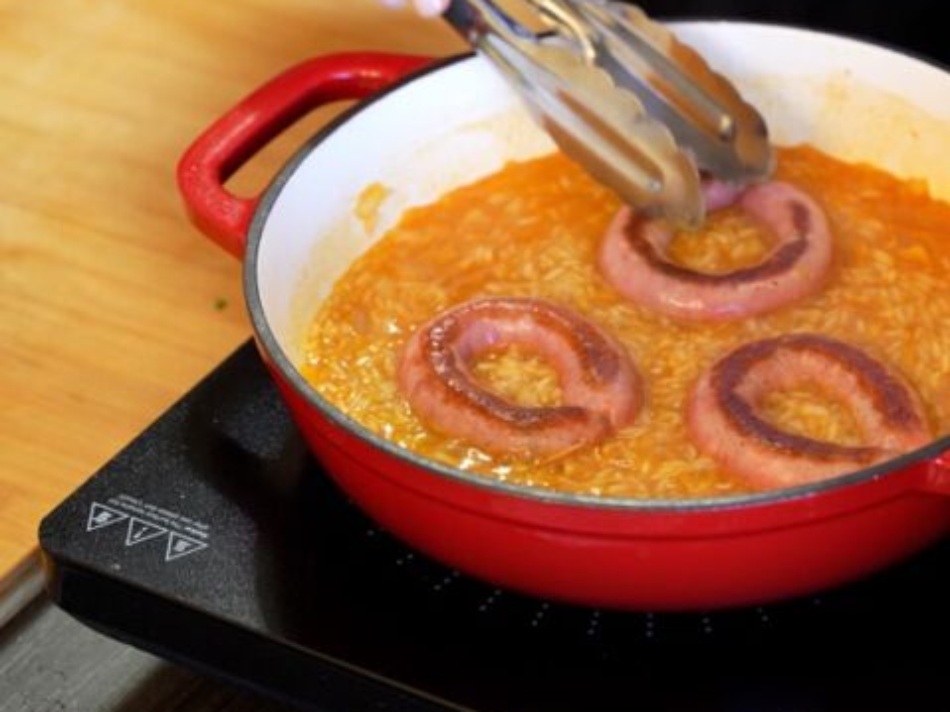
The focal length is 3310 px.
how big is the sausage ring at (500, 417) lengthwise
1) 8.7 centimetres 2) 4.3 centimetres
1) 8.7 centimetres

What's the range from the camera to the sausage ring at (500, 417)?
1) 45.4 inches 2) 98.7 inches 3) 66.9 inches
1) 45.4 inches

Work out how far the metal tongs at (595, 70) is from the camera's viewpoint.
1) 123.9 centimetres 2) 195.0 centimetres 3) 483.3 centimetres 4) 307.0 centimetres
1) 123.9 centimetres

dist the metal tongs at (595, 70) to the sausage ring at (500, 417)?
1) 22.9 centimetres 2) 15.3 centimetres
2) 15.3 centimetres

